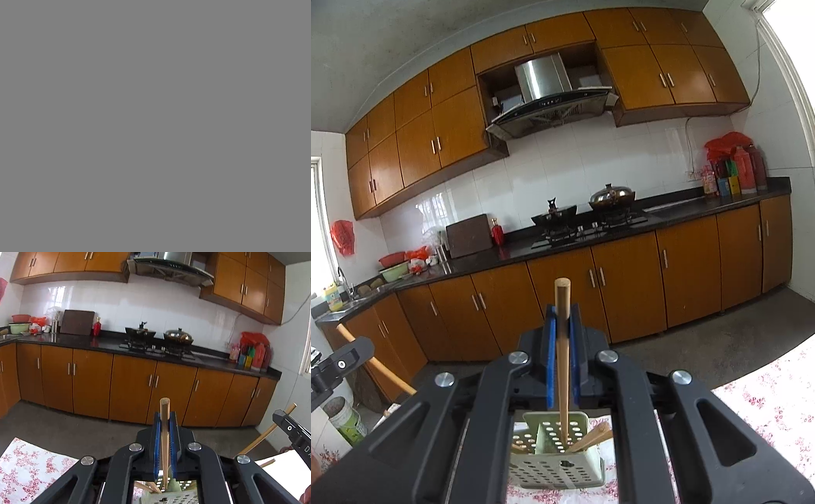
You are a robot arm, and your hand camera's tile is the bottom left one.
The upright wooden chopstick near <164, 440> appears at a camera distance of 0.4 feet.
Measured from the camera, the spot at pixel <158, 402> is 4.8 feet away.
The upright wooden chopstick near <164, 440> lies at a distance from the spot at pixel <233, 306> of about 6.5 feet.
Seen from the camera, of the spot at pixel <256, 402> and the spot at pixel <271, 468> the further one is the spot at pixel <256, 402>.
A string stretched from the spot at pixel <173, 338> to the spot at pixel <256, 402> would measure 4.1 feet.
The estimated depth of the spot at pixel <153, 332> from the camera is 4.8 feet.
